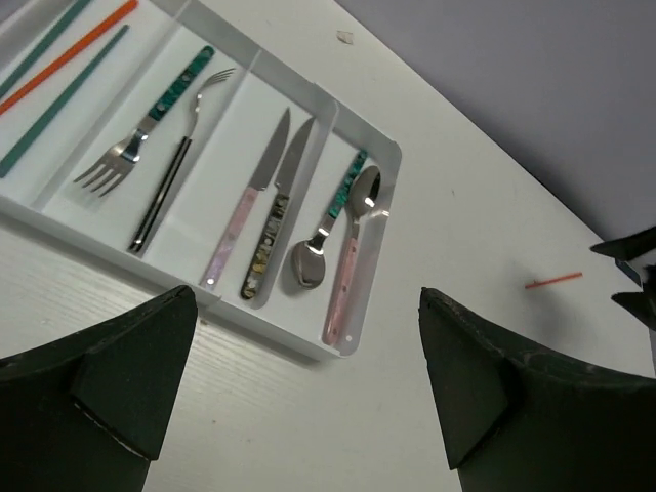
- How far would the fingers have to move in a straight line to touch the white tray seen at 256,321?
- 7.7 inches.
